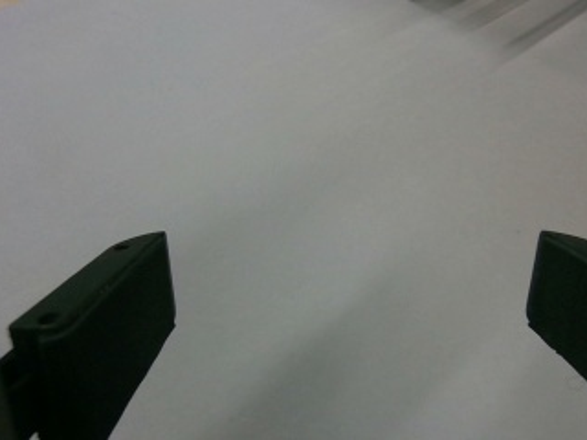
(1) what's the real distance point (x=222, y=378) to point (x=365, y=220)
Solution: Approx. 9.1 cm
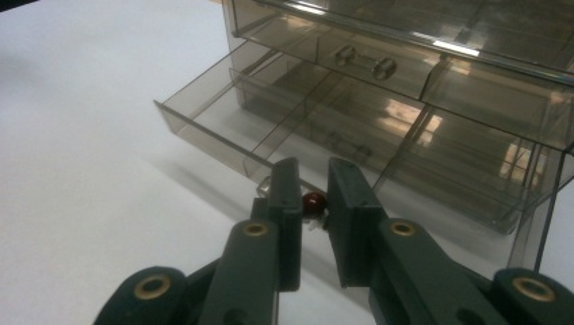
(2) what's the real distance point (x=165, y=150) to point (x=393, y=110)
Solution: Approx. 18.3 cm
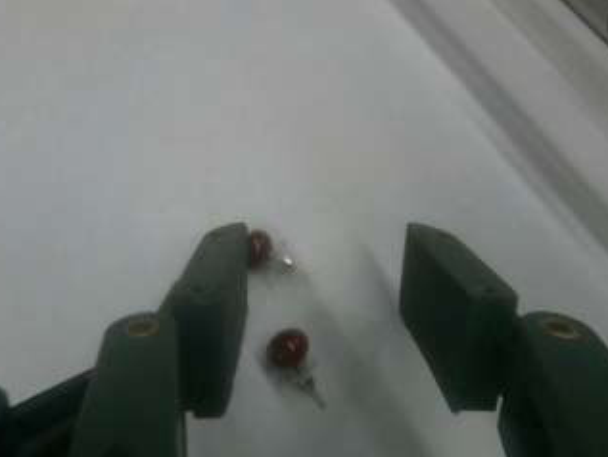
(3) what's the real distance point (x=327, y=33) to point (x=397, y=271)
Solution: Approx. 9.0 cm
